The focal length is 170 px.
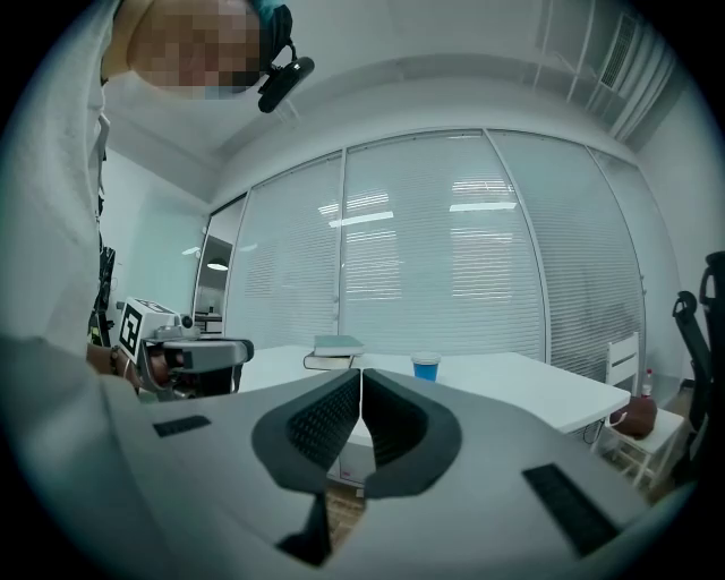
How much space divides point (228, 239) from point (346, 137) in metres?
2.176

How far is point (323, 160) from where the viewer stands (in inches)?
49.91

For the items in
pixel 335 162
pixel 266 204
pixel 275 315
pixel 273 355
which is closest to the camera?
pixel 273 355

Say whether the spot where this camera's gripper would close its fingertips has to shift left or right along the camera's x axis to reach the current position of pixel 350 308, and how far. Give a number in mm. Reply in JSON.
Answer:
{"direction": "left", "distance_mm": 54}

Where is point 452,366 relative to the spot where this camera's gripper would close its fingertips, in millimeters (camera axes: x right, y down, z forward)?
(339, 260, 441)

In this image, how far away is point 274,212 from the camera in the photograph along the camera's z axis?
1.301 meters

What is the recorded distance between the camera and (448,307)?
777mm

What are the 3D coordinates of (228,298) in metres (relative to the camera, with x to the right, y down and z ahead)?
(-1.167, 0.152, 1.276)

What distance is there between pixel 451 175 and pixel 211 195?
3.068 meters

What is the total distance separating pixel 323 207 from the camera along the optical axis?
114.0 cm

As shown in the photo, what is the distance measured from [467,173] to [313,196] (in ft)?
3.528

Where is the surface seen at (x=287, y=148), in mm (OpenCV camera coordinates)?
(-797, -1415, 1481)

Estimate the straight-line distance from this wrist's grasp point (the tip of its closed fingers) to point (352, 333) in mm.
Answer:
829

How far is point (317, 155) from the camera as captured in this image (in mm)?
1255

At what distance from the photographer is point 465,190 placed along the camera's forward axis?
2.794 ft

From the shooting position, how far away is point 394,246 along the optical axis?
923 millimetres

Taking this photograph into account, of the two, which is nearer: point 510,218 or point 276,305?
point 510,218

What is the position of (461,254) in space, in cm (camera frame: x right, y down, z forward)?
(51.1, -13.8, 80.1)

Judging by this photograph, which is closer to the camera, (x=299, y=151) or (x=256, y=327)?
(x=256, y=327)

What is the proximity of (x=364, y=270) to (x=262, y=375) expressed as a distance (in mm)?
696

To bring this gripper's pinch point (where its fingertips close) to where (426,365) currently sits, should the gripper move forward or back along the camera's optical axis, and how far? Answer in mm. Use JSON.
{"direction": "forward", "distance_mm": 277}

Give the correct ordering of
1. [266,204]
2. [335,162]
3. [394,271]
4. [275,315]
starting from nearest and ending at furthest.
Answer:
[394,271] < [275,315] < [335,162] < [266,204]

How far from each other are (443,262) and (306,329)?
0.861 m

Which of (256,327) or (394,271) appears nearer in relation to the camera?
(394,271)

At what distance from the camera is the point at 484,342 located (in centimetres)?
68.7

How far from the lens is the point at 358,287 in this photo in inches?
37.12

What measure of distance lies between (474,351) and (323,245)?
1.032m
